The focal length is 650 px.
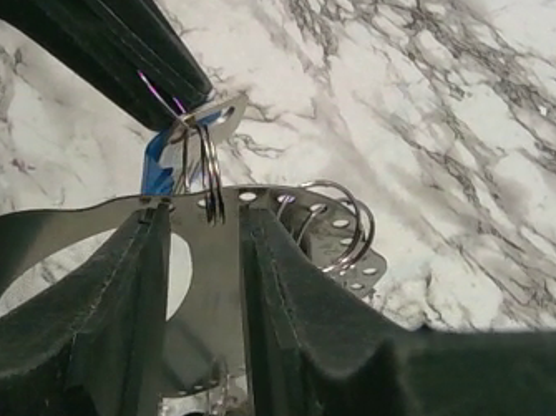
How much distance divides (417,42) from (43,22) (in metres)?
0.386

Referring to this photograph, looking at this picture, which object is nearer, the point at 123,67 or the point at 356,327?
the point at 356,327

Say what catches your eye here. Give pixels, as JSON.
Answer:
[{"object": "keyring", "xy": [362, 222]}]

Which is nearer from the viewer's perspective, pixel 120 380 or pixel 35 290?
pixel 120 380

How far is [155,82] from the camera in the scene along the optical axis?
0.439 ft

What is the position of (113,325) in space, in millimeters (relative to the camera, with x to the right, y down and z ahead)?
(-24, 17, 93)

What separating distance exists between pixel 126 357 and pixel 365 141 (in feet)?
1.031

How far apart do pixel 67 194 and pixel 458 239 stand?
0.714 ft

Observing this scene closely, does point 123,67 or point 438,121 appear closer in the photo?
point 123,67

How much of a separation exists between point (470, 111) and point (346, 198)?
4.88 inches

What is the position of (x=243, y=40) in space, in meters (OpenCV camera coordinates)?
(-0.024, -0.115, 0.438)

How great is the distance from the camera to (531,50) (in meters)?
0.479

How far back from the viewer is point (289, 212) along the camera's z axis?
14.8cm

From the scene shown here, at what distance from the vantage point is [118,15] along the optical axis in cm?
12.2

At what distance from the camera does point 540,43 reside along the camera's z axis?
0.486 meters

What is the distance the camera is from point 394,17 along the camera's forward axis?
1.564 feet

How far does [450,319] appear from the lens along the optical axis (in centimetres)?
34.5

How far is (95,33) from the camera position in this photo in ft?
0.404
